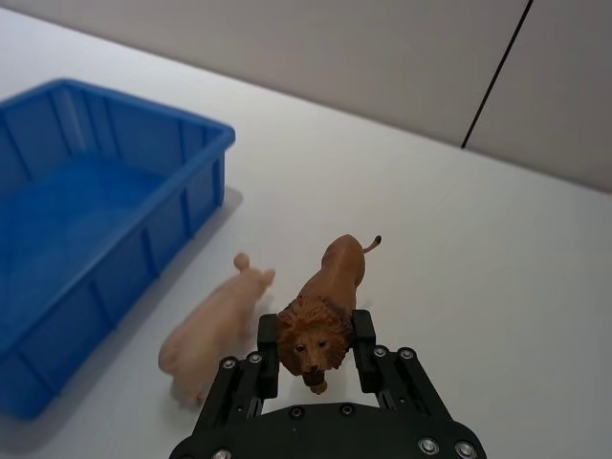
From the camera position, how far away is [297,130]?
1.530ft

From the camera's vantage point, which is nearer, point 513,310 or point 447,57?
point 513,310

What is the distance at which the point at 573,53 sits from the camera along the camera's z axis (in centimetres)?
39.6

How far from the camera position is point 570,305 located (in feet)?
1.044

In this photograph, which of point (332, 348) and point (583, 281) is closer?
point (332, 348)

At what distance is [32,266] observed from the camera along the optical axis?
0.271 m

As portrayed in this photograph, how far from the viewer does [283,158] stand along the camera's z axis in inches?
16.45

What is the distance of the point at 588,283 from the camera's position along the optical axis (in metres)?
0.341

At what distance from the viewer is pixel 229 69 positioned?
0.559 m

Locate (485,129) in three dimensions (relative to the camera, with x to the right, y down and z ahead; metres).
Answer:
(0.232, -0.129, 0.480)

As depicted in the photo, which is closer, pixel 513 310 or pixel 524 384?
pixel 524 384

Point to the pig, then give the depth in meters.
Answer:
(215, 330), 0.201 meters

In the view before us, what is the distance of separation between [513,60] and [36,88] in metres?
0.480

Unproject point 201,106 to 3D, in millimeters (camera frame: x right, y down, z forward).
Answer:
(-132, -158, 480)

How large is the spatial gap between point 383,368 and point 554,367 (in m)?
0.205

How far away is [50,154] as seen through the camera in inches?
13.32

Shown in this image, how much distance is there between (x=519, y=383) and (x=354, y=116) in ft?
1.238

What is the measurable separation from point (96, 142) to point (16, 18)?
0.441 m
